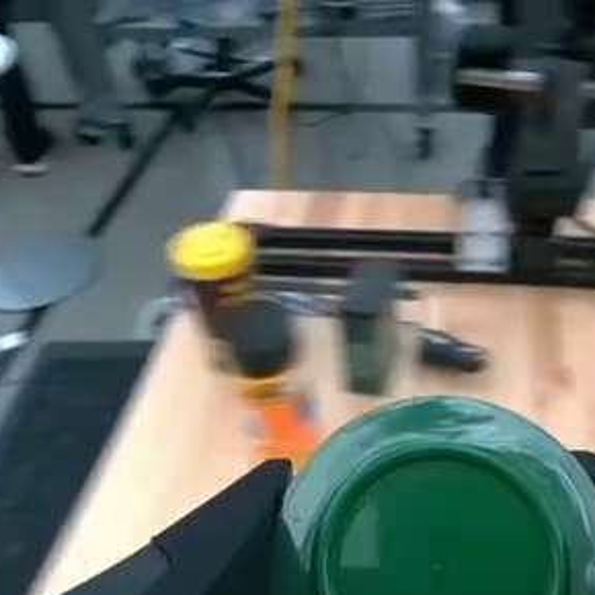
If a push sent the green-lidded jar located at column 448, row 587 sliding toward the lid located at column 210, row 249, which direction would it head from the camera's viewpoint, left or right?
Left.
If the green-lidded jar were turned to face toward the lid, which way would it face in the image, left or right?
Left.
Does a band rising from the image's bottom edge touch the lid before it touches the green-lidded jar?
No.
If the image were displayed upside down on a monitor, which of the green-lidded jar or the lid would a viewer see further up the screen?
The green-lidded jar.
